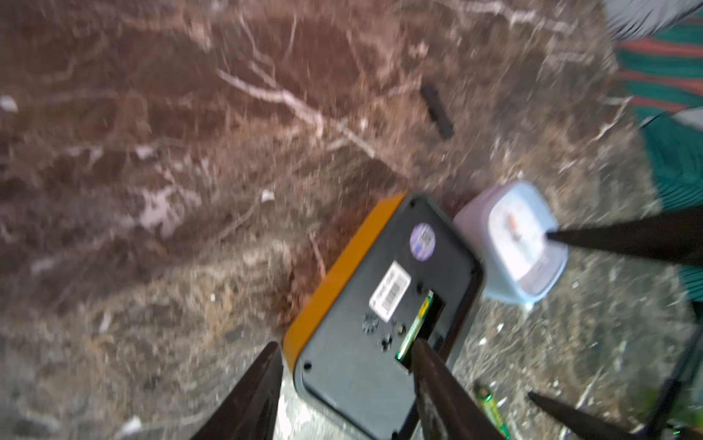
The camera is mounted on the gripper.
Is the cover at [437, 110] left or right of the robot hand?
From what I can see, right.

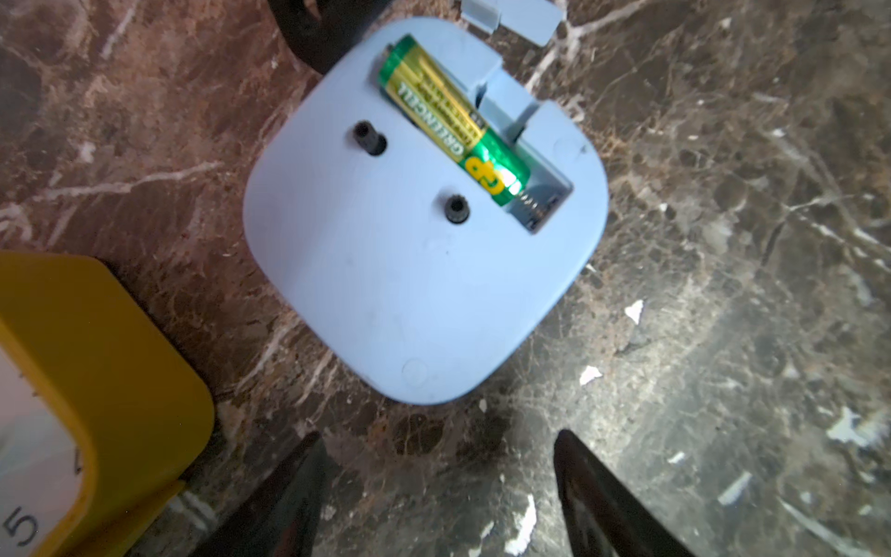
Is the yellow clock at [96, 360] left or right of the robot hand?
From what I can see, left.

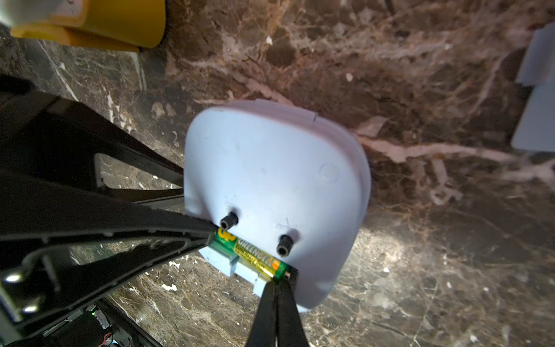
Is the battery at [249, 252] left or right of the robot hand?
From what I can see, left.

